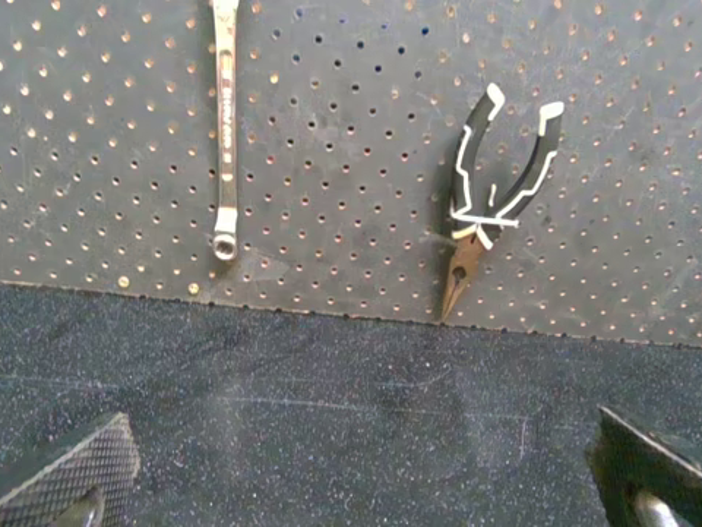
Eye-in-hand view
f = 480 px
What tool-frame translation puts the tip on the wrench at (227, 133)? (Unit: cm)
Left by 9.7 cm, up by 1.2 cm, forward by 23.8 cm
